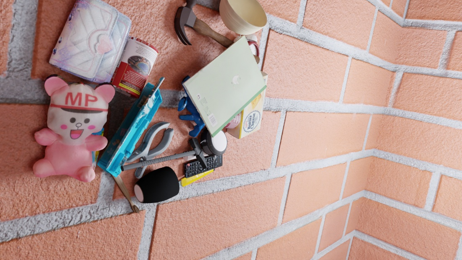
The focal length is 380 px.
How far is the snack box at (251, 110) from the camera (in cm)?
122.1
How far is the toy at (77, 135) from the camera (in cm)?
78.0
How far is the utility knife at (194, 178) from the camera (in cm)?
117.8
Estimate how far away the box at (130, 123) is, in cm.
87.2
